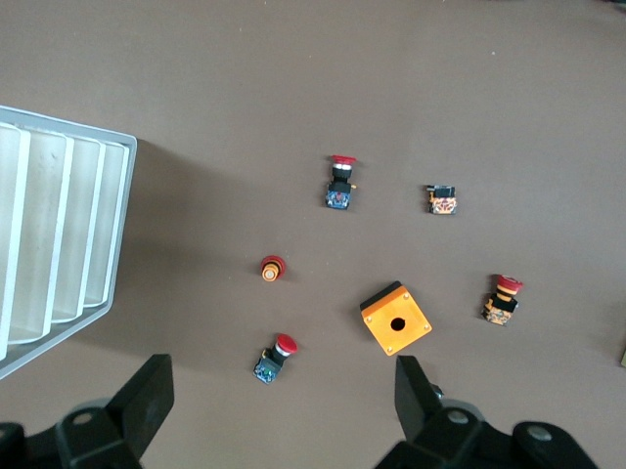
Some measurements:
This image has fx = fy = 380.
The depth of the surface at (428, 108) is 57.0 centimetres.
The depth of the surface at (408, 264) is 60.9 centimetres.
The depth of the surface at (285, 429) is 65.8 centimetres.
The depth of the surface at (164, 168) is 58.7 centimetres.
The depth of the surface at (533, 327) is 62.5 centimetres.
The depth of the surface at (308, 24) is 55.2 centimetres.
